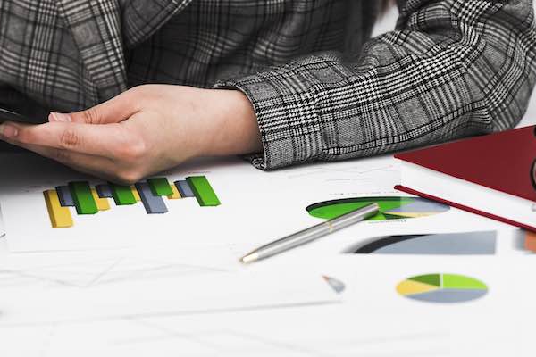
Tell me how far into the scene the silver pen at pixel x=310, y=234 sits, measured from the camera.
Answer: 107.0 cm.
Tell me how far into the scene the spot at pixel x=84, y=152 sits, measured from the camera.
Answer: 119.5 cm.
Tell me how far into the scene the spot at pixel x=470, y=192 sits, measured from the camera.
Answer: 113.0 cm.
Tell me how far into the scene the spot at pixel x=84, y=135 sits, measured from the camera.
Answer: 118.5 cm.
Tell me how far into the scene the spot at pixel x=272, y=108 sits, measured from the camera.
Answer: 129.1 cm.
